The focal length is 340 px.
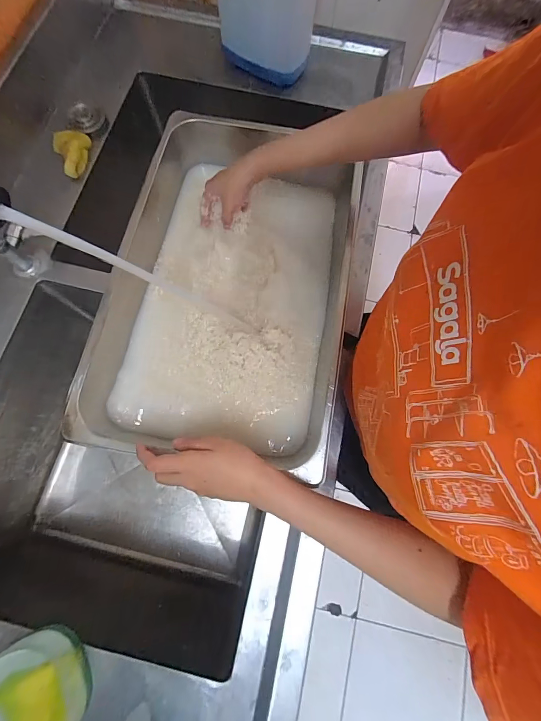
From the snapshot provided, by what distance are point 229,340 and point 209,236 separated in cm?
20.0

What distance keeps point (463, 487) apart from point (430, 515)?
32mm

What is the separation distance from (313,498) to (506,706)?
0.621 feet

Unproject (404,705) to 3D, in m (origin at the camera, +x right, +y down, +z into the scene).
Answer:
(0.451, 1.150, 1.221)

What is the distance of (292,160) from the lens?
1.394ft

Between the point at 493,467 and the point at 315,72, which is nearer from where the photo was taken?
the point at 493,467

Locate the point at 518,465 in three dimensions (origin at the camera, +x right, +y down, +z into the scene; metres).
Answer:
(0.145, 0.060, 0.200)

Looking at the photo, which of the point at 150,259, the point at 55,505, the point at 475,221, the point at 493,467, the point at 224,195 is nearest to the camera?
the point at 493,467

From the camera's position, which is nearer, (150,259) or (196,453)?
(196,453)

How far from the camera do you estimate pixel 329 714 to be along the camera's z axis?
3.831ft

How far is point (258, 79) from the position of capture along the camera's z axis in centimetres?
68.7

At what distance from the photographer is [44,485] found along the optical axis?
0.80 meters

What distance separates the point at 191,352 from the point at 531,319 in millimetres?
413

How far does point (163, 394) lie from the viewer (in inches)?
19.45

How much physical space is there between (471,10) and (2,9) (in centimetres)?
237.2

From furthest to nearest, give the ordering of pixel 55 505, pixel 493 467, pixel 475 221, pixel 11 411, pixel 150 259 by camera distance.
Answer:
1. pixel 55 505
2. pixel 11 411
3. pixel 150 259
4. pixel 475 221
5. pixel 493 467

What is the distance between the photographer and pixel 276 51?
3.469 feet

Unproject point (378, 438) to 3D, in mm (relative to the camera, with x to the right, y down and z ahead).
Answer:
(100, 70, 315)

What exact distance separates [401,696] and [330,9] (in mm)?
2219

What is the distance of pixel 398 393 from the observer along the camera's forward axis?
0.930ft

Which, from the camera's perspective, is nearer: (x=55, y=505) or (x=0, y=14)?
(x=0, y=14)

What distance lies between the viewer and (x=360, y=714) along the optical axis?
1.19 m

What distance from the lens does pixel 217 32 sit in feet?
2.44
